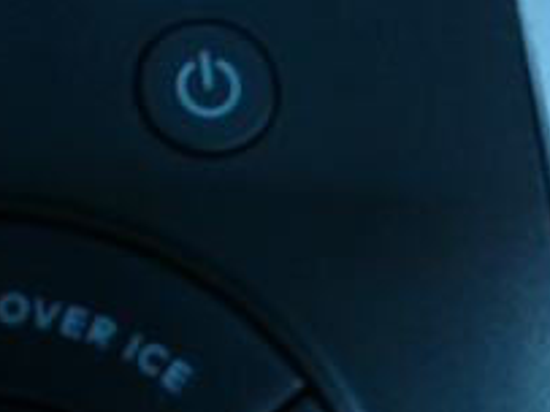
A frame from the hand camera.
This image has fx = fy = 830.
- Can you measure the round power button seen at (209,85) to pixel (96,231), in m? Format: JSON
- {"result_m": 0.016}
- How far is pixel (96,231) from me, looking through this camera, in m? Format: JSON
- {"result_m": 0.066}
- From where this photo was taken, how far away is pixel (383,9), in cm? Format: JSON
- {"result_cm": 7.6}
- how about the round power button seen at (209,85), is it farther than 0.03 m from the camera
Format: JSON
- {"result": true}
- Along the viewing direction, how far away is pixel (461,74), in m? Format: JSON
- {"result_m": 0.076}
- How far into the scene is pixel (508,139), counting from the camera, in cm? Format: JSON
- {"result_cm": 7.6}
